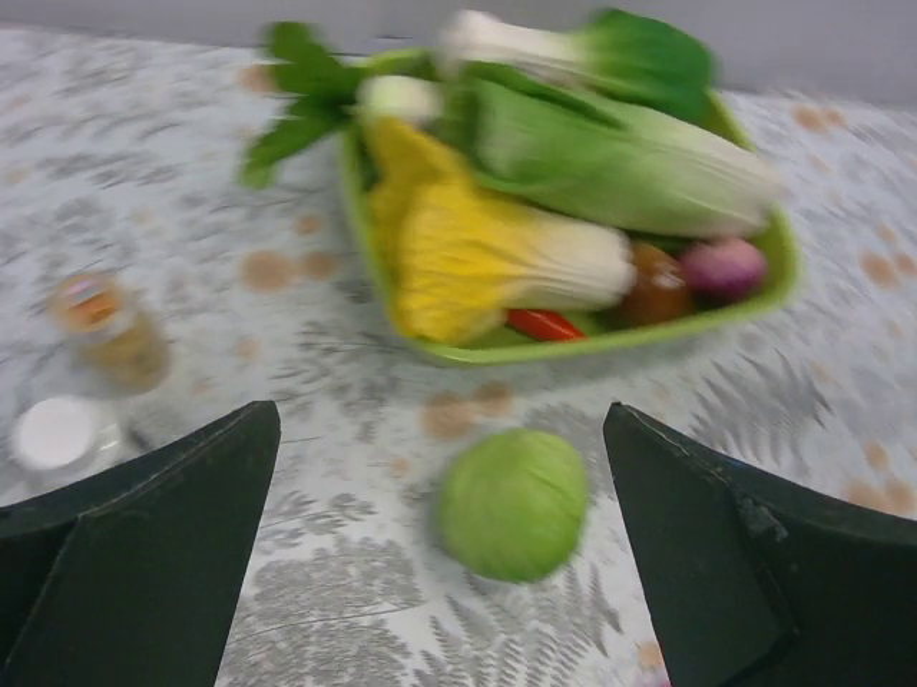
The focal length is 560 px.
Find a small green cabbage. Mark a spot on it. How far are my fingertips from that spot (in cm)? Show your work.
Where the fingertips would meet: at (442, 416), depth ≈ 14.9 cm
Small green cabbage: at (513, 500), depth ≈ 32.2 cm
Forward = object depth − fingertip depth = 32.2 − 14.9 = 17.3 cm
Right of the fingertips ≈ 3.9 cm
Down from the fingertips ≈ 6.9 cm
Straight-line distance = √(forward² + right² + down²) = √(17.3² + 3.9² + 6.9²) = 19.0 cm
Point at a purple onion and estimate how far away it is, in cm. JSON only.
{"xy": [724, 271], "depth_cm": 44.3}
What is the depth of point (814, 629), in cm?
6.6
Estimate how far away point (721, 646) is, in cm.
8.8
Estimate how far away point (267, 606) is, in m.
0.355
